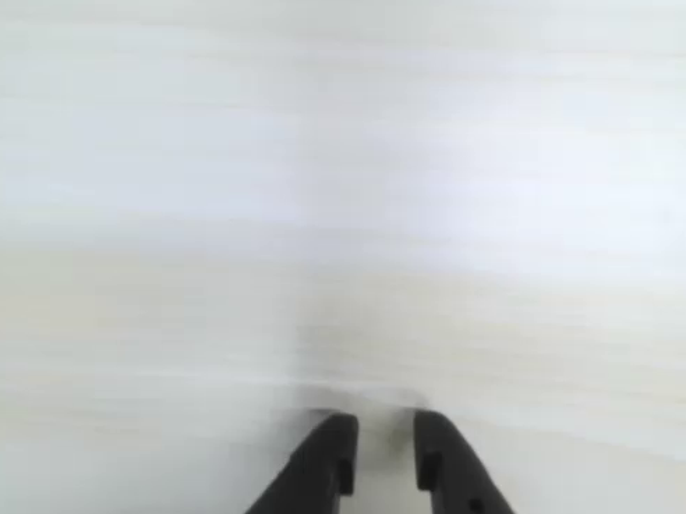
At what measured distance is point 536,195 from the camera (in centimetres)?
13.0

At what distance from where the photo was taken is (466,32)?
13.1 cm

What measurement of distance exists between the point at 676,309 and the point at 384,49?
0.103 m

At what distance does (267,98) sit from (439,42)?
0.048 m

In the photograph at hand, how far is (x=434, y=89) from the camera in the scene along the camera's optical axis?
0.131 m

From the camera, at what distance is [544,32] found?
0.429 ft

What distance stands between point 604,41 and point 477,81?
3.3cm

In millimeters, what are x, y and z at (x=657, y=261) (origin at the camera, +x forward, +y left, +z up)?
(130, -82, -1)

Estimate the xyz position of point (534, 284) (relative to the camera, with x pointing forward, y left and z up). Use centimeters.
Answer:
(13.0, -5.1, -0.8)

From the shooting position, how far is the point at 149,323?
132 mm

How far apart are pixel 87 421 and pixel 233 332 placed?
4.9cm

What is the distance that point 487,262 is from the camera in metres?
0.131

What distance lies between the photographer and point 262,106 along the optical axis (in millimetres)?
132

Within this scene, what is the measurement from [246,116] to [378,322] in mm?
66

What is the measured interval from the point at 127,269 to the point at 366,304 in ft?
0.219

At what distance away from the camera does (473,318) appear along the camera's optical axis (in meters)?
0.130

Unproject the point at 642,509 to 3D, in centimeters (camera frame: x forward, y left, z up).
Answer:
(12.9, -8.0, -6.8)

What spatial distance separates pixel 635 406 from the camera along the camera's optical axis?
0.130 meters
